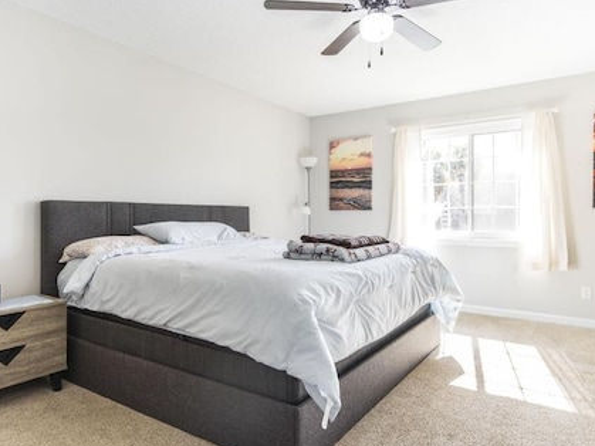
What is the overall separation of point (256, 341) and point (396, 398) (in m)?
1.10

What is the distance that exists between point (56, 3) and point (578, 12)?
3519 mm

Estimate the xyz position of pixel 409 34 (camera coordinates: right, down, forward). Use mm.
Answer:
(707, -1177, 2416)

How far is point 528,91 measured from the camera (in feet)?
13.0

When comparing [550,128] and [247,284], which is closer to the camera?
[247,284]

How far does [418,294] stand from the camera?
2.64 m

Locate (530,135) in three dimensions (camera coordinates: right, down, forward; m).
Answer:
(2.40, -0.90, 3.90)

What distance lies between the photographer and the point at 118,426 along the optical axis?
2.17m

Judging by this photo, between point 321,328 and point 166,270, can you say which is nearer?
point 321,328

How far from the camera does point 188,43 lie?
10.9 ft

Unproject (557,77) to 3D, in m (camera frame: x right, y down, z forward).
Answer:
(2.62, -1.46, 3.78)

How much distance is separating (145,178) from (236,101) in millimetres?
1458

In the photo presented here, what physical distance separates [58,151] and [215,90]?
172cm

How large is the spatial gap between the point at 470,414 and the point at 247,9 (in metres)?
2.85

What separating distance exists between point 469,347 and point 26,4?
13.5 ft

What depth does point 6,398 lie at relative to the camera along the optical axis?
2551mm

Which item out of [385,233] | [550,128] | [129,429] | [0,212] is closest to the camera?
[129,429]

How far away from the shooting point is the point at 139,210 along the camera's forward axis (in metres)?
3.44

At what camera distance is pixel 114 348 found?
2.48 meters

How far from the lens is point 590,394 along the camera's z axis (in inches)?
91.8

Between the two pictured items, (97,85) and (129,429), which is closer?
(129,429)

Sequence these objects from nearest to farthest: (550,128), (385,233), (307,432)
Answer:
(307,432)
(550,128)
(385,233)

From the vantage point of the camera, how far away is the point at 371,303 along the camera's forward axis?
2093mm
